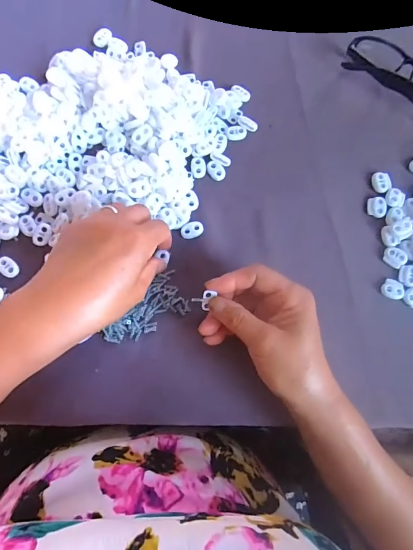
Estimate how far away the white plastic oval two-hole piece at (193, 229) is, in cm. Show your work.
Edges: (180, 230), (203, 230)
Actual size ~ 2.4 cm
Apparent size = 203 - 180 = 23 px
Focal length ~ 350 px
Distance from the camera = focal length * actual size / apparent size = 350 * 2.4 / 23 = 36.5 cm
